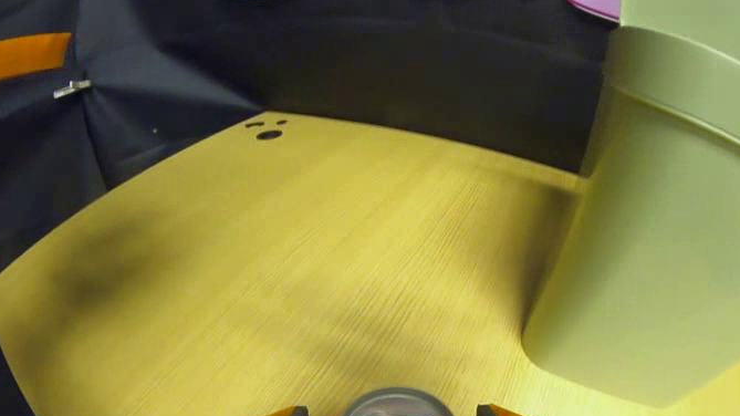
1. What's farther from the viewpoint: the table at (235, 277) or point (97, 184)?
point (97, 184)
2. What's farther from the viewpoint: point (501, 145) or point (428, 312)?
point (501, 145)
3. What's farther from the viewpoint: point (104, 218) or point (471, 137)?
point (471, 137)
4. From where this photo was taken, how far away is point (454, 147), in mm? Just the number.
597
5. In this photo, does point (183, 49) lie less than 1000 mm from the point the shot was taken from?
yep
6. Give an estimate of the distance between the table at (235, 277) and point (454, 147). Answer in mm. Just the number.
432
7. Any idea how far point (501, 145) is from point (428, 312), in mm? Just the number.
400
